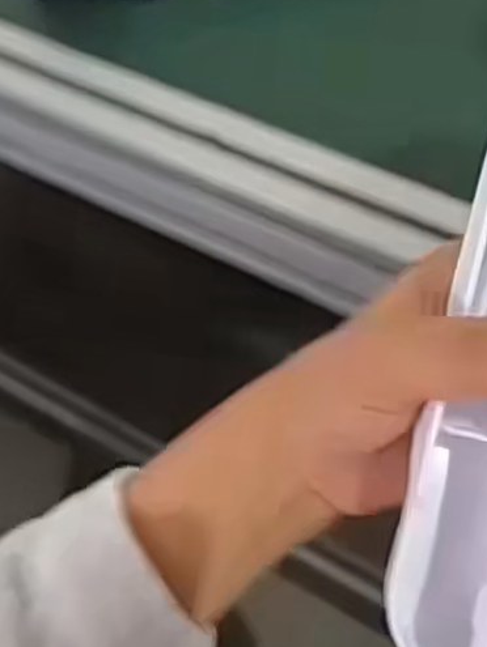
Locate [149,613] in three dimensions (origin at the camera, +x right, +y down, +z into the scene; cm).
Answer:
(-2.9, 9.0, 28.4)

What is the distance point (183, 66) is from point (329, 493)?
0.50 metres

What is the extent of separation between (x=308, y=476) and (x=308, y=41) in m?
0.51

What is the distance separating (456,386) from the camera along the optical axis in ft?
0.71

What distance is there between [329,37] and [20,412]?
46.55 inches

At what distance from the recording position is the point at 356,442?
0.26 meters

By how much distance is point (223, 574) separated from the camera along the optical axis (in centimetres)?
29.3

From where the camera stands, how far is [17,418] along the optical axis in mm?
1706

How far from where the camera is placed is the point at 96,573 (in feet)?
0.94

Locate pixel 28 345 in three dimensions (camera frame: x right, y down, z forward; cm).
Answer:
(-48.8, 4.9, 205.0)

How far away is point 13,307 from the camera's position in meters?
2.03

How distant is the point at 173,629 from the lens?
0.29 metres

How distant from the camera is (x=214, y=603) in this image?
0.30 meters

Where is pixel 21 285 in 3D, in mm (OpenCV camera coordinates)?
(-499, -87, 2026)

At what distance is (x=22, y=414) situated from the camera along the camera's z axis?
170.4 centimetres

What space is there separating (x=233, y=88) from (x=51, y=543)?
0.49 m

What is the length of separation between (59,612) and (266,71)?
1.711ft
